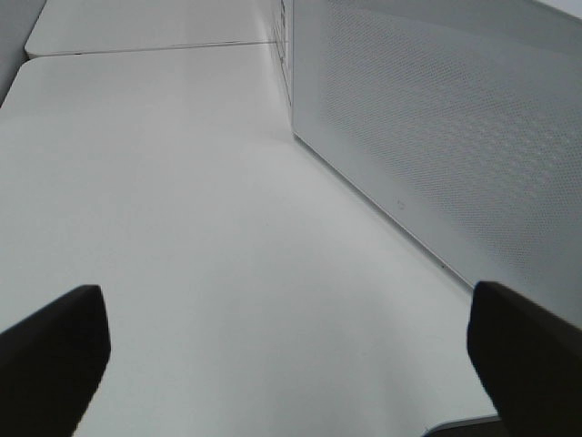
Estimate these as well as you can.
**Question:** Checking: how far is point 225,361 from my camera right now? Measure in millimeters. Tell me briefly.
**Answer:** The range from the camera to point 225,361 is 370 millimeters.

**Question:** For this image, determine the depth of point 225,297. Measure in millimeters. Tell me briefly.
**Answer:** From the viewpoint of this photo, point 225,297 is 409 millimeters away.

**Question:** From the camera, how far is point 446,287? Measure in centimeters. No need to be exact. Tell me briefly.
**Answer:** Point 446,287 sits 42 centimeters from the camera.

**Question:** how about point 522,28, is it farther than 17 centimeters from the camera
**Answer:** yes

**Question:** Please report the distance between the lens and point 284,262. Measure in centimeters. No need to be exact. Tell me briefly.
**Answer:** Point 284,262 lies at roughly 43 centimeters from the camera.

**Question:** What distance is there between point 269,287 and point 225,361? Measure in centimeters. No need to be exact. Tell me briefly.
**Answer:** The distance of point 269,287 from point 225,361 is about 8 centimeters.

